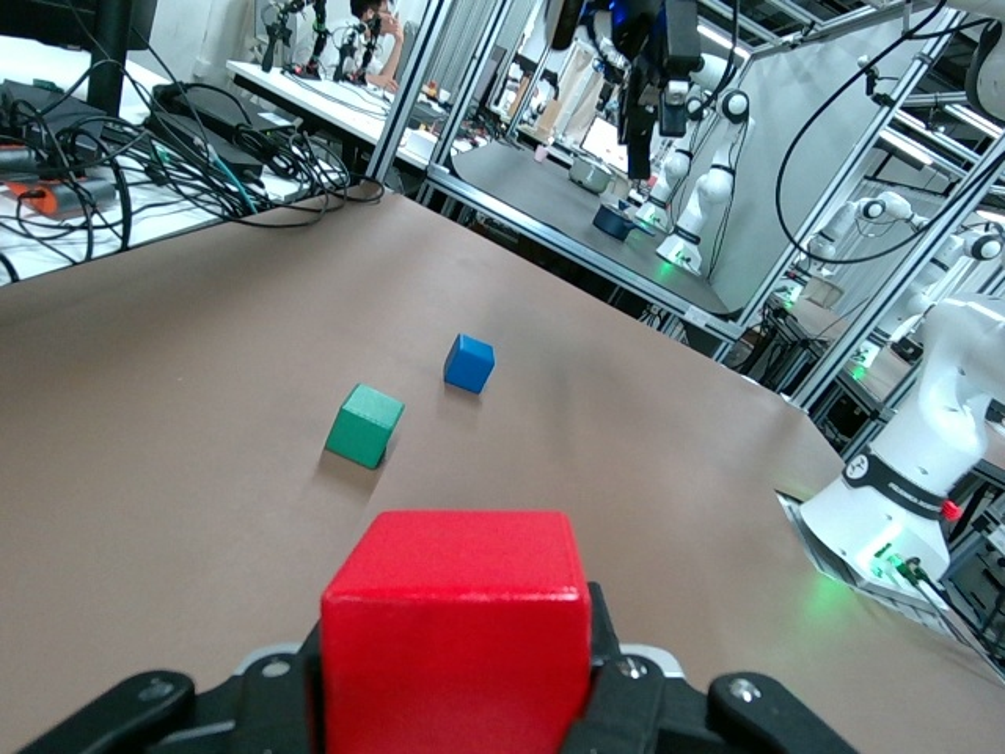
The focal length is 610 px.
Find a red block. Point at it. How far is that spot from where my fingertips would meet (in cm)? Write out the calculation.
Where the fingertips would meet: at (469, 614), depth ≈ 16.4 cm
Red block: at (456, 611), depth ≈ 11.4 cm
Forward = object depth − fingertip depth = 11.4 − 16.4 = -5.0 cm
Right of the fingertips ≈ 0.1 cm
Down from the fingertips ≈ -1.9 cm
Distance = √(forward² + right² + down²) = √((-5.0)² + 0.1² + (-1.9)²) = 5.3 cm
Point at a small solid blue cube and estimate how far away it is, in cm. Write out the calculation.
Pixel: (468, 365)
Opposite edges: (459, 387), (479, 341)
Size in pixels = √((479 − 459)² + (387 − 341)²) = 50 px
True size ≈ 6.5 cm
Depth = focal length × true size / size in pixels = 610 × 6.5 / 50 = 79.3 cm
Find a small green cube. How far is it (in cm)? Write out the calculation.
Pixel: (368, 417)
Opposite edges: (350, 458), (379, 392)
Size in pixels = √((379 − 350)² + (458 − 392)²) = 72 px
True size ≈ 6.9 cm
Depth = focal length × true size / size in pixels = 610 × 6.9 / 72 = 58.5 cm
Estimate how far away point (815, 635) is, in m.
0.679
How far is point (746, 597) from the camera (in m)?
0.678
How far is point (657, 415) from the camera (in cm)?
102.9
